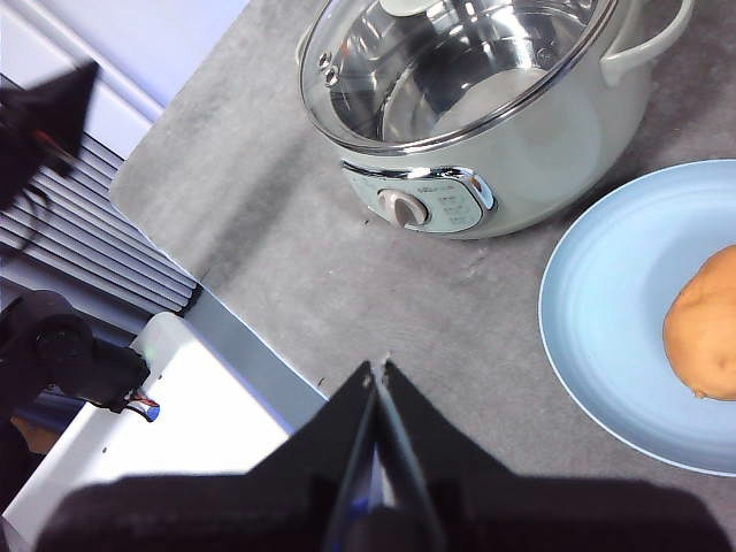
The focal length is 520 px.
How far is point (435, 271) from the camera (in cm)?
44.1
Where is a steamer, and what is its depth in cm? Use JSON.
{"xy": [541, 151], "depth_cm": 32.9}
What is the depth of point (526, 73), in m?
0.466
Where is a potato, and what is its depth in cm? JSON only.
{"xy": [704, 328], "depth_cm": 27.7}
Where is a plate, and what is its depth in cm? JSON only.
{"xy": [610, 334], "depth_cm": 34.7}
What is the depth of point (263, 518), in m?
0.053
